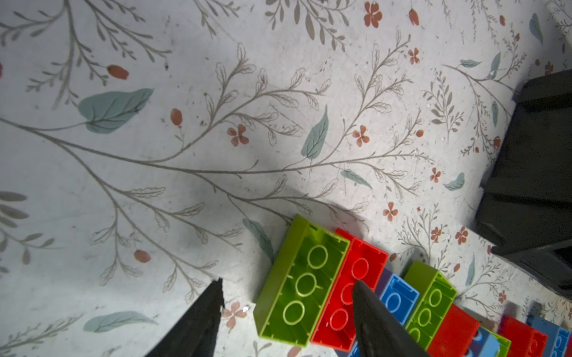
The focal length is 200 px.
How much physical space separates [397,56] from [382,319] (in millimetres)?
162

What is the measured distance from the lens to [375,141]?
0.490ft

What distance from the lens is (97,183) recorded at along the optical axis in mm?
98

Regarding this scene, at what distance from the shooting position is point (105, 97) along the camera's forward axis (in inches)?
3.80

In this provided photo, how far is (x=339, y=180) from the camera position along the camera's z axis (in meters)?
0.14

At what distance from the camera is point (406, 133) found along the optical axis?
15.8 cm

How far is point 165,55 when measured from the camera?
0.338ft

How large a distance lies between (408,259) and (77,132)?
232 millimetres

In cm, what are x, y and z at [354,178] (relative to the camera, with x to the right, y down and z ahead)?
(5.1, 0.1, 14.6)

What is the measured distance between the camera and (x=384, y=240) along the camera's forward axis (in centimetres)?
16.0

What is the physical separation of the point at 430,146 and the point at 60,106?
23.7 cm

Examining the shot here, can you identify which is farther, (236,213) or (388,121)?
(388,121)

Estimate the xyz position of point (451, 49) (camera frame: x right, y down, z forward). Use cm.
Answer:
(13.8, -10.1, 16.7)

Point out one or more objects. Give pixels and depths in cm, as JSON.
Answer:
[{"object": "red brick", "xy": [365, 262], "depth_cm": 12.7}, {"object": "end green brick", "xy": [297, 284], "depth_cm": 11.8}]

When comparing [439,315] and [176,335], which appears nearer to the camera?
[176,335]

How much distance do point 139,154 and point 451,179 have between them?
23.6cm

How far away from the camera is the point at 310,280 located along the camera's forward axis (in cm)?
11.8
